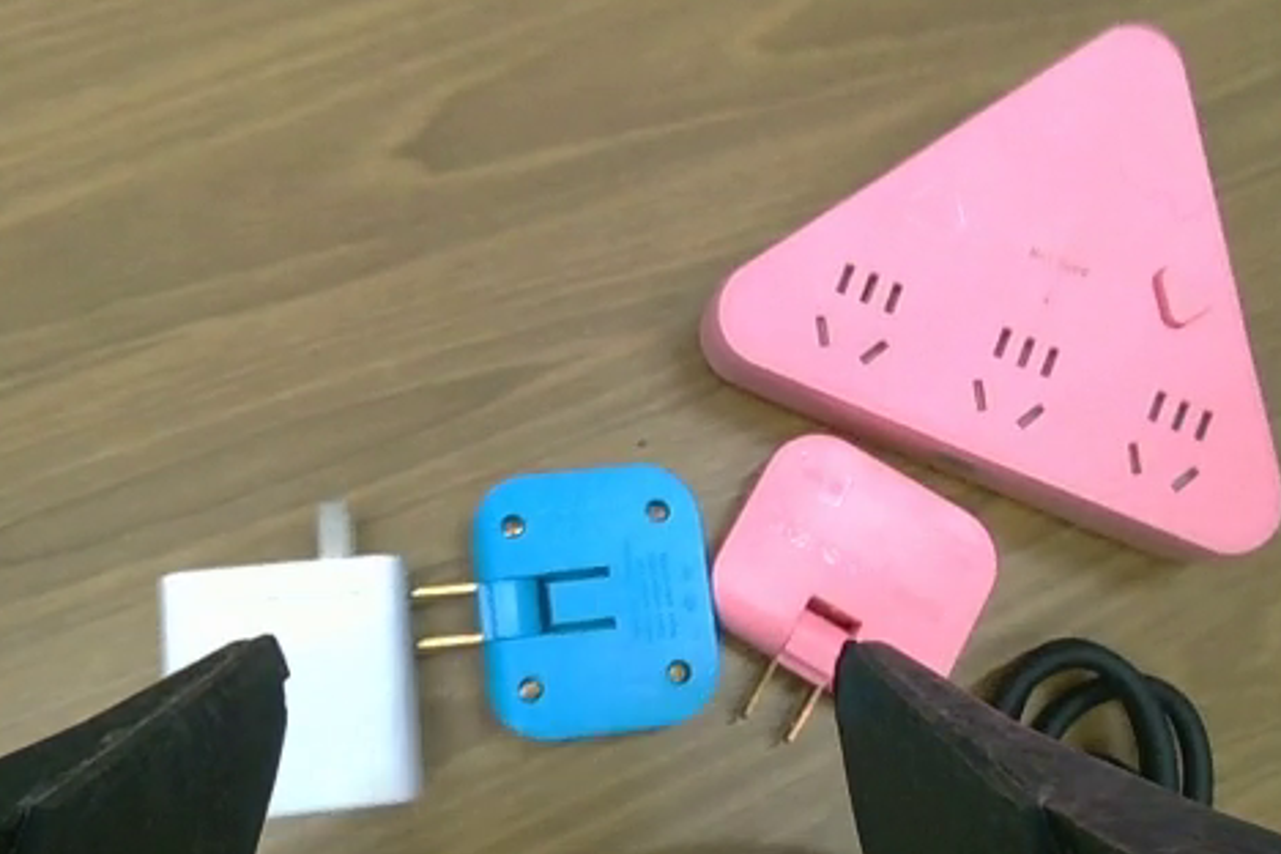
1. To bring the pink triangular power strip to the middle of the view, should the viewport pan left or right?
right
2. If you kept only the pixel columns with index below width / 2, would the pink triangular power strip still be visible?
no
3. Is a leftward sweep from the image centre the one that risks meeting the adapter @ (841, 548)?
no
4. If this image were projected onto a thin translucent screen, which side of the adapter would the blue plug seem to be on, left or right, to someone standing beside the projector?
left
